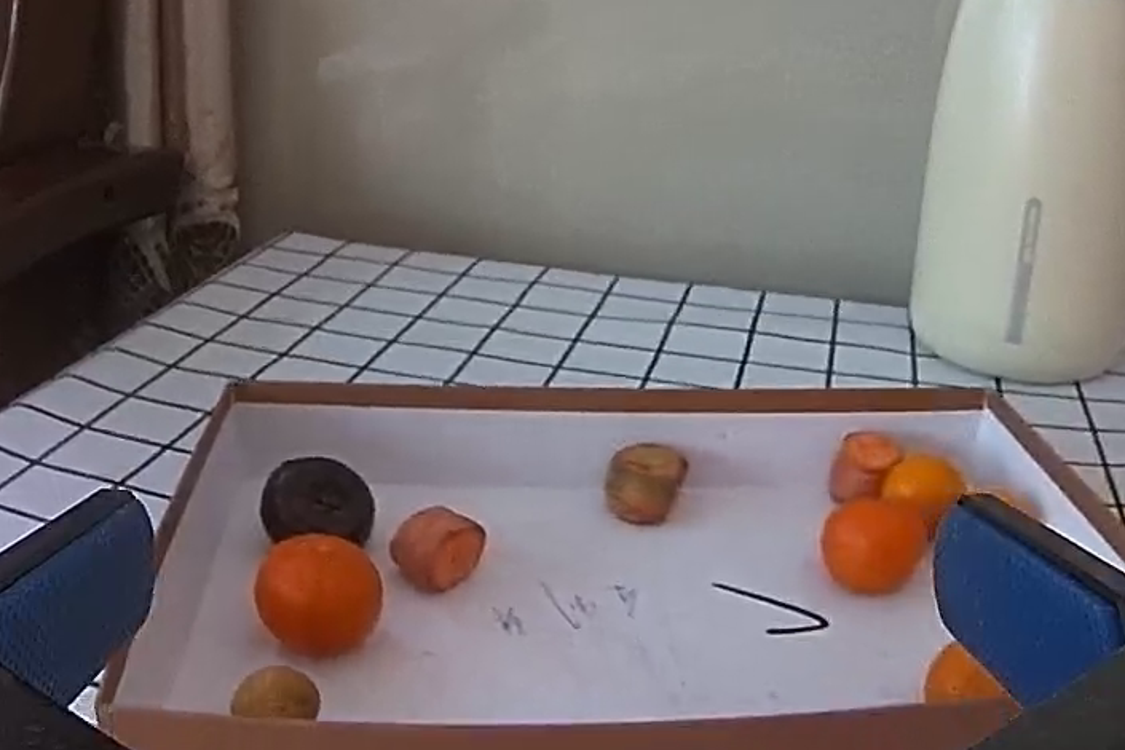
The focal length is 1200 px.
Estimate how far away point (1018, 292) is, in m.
0.602
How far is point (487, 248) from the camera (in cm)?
84.1
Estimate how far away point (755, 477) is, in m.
0.498
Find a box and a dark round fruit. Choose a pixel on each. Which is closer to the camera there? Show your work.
Box: pixel (686, 672), depth ≈ 37.8 cm
Dark round fruit: pixel (313, 492), depth ≈ 43.1 cm
Comparison: 37.8 < 43.1
Closer to the camera: box
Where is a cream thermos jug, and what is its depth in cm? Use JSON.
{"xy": [1049, 82], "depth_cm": 58.2}
